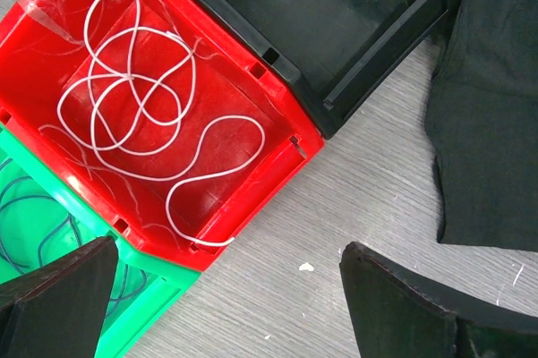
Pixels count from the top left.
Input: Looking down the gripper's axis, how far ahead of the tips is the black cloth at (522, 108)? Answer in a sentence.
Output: The approach-axis offset between the TCP and the black cloth at (522, 108) is 13.0cm.
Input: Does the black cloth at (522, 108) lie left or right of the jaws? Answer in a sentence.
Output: With respect to the fingers, the black cloth at (522, 108) is located on the right.
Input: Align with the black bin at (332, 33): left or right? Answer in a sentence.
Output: Relative to the gripper, the black bin at (332, 33) is on the right.
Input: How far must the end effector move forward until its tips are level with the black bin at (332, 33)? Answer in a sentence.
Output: The gripper's remaining advance to be level with the black bin at (332, 33) is 18.2cm.
